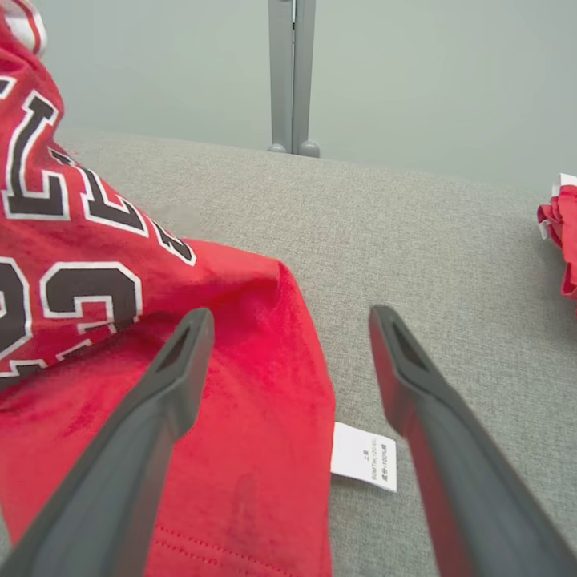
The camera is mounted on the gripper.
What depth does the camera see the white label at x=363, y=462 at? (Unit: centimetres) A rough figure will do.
~18 centimetres
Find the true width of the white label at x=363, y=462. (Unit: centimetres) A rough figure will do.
~3 centimetres
